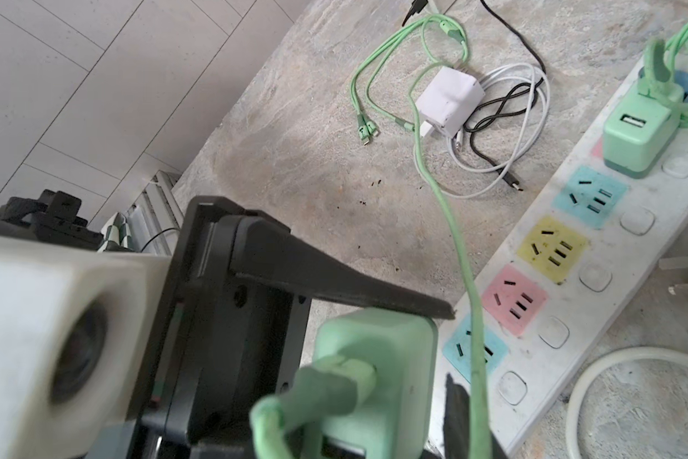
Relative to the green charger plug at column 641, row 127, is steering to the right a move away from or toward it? Toward.
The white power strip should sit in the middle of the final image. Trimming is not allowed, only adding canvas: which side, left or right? Right.
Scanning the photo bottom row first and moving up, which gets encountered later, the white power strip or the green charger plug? The green charger plug.
